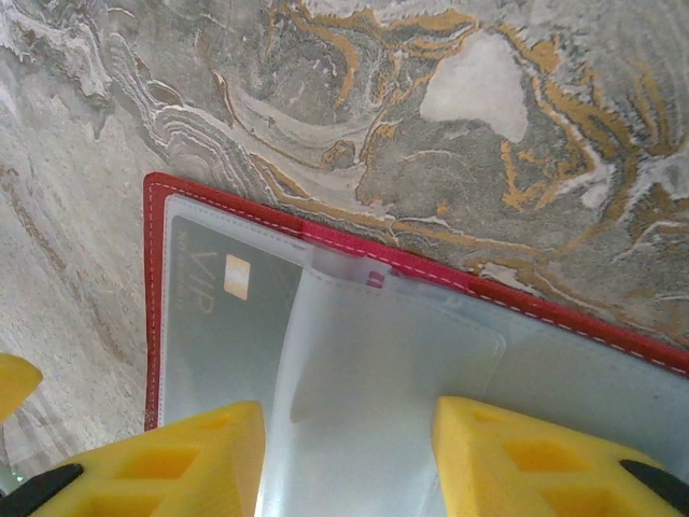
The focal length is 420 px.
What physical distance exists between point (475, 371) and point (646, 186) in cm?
4.7

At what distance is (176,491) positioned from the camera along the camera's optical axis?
5.8 centimetres

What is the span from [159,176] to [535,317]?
11.7 cm

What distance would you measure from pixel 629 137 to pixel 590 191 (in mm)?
10

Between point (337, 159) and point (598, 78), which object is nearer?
point (598, 78)

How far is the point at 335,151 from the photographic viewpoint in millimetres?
100

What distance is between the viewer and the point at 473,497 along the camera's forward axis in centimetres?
7.0

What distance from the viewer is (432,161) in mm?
88

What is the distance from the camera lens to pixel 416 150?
89 mm

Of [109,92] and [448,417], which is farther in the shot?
[109,92]

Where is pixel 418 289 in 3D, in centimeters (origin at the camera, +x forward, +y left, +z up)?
(9.2, -1.6, -0.7)

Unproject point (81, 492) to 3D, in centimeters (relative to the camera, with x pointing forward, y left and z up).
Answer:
(5.8, 3.7, -3.3)

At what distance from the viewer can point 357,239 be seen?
0.10 meters

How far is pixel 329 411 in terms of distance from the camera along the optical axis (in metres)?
0.11

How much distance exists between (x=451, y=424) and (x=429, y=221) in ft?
0.14

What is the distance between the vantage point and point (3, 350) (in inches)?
9.69

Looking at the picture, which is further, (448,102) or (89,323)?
(89,323)

